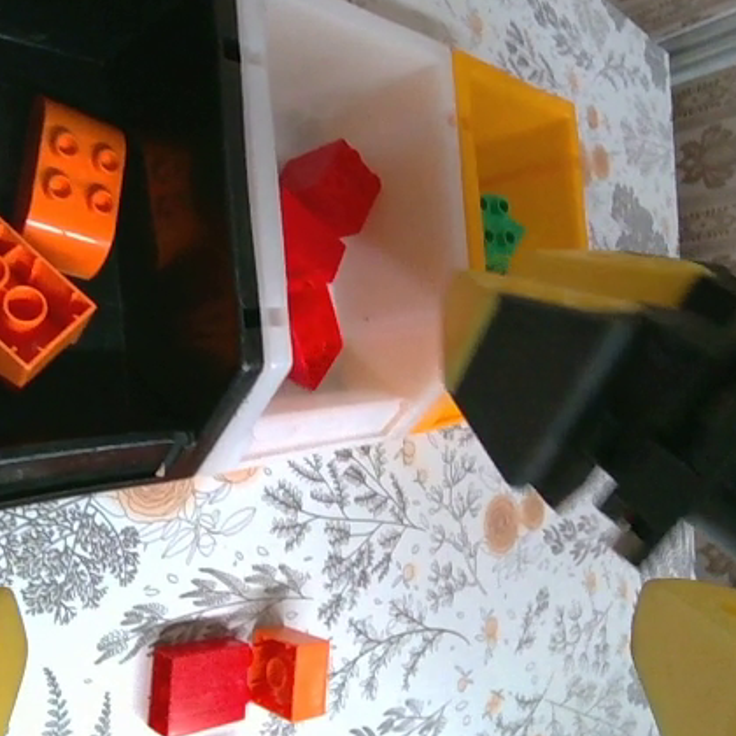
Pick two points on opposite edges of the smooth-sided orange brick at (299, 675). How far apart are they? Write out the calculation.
True span ≈ 3.3 cm
Opposite edges: (251, 671), (326, 678)
Apparent span = √((326 − 251)² + (678 − 671)²) = 75 px
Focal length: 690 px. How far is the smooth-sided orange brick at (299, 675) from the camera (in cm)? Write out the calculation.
Distance from the camera = focal length × true span ÷ apparent span = 690 × 3.3 ÷ 75 = 30.4 cm
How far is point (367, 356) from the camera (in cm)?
34.6
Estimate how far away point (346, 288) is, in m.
0.353
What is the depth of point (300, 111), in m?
0.343
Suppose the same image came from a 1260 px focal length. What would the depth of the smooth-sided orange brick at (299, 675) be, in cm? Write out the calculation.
Distance from the camera = focal length × true span ÷ apparent span = 1260 × 3.3 ÷ 75 = 55.4 cm
